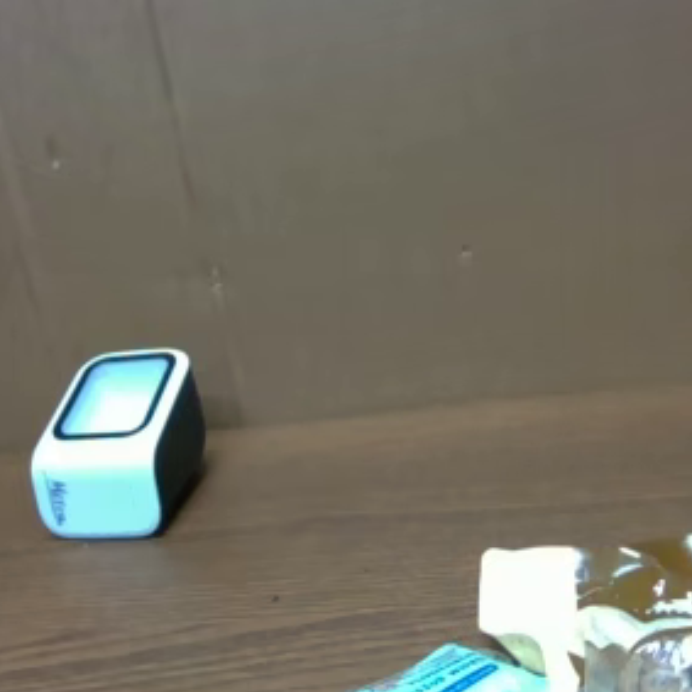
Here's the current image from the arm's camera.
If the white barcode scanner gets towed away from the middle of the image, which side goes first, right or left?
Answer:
Left
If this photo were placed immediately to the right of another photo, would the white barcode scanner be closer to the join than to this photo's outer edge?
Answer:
Yes
